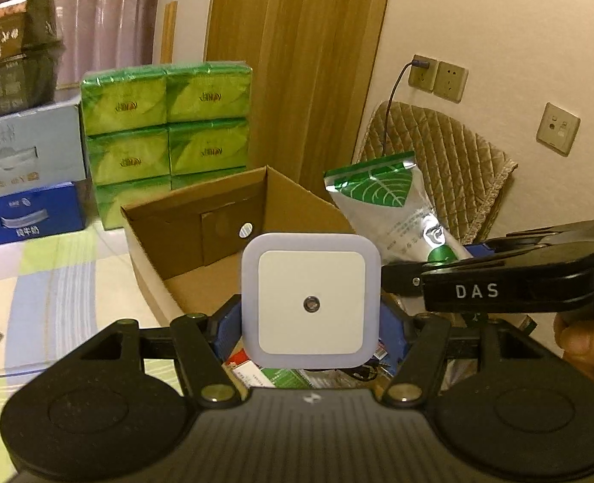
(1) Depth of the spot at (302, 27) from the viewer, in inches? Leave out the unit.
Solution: 24.9
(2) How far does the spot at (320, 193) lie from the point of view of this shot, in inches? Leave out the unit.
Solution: 39.5
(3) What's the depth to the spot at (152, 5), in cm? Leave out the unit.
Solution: 95.5
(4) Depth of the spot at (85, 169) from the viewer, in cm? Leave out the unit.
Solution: 40.4
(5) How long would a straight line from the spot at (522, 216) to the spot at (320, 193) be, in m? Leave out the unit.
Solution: 0.609
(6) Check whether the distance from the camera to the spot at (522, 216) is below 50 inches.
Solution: Yes
